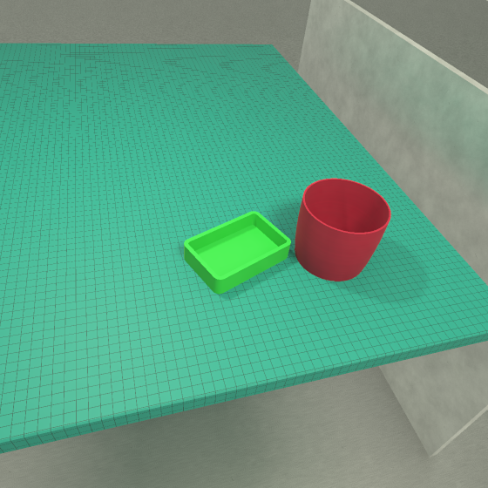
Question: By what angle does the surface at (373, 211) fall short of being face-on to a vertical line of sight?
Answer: about 89°

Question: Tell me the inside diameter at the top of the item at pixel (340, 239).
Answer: about 127mm

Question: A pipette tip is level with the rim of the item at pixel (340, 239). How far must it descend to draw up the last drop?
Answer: about 106mm

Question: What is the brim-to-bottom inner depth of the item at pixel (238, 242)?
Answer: about 26mm

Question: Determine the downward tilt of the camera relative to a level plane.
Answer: about 44°

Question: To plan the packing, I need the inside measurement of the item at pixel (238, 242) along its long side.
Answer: about 136mm

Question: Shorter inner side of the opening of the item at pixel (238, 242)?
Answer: about 84mm

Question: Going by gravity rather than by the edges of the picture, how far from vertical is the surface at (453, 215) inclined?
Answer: about 0°

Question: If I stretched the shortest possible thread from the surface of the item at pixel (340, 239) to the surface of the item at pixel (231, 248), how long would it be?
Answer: about 9mm

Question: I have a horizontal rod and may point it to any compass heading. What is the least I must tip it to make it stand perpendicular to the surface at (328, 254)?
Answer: about 3°

